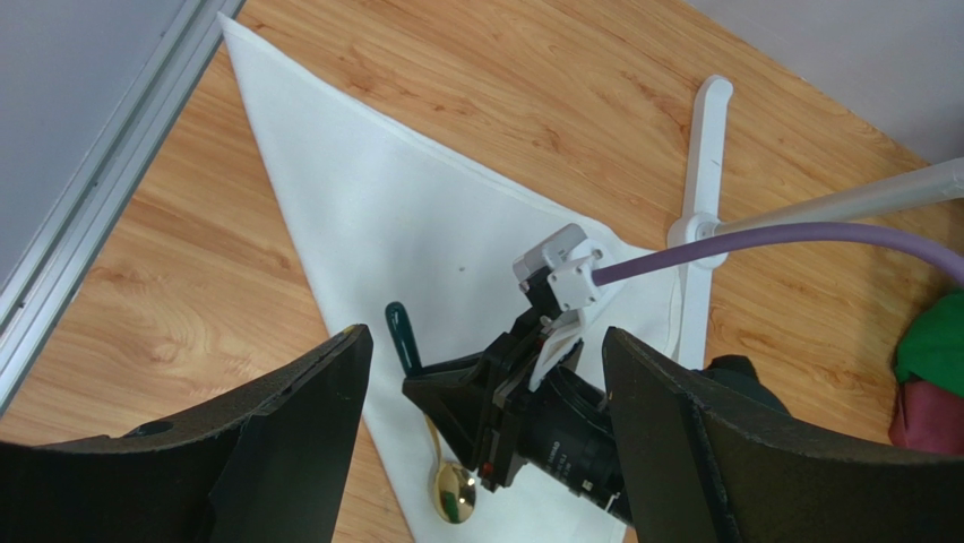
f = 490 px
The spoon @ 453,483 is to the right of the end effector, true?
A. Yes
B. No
B.
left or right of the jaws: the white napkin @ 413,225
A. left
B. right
A.
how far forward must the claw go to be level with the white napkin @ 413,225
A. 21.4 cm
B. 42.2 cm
A.
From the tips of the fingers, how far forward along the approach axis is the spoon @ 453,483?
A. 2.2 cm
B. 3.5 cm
B.
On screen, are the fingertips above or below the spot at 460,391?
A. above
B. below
A.
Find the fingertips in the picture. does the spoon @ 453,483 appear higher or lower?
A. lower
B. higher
A.
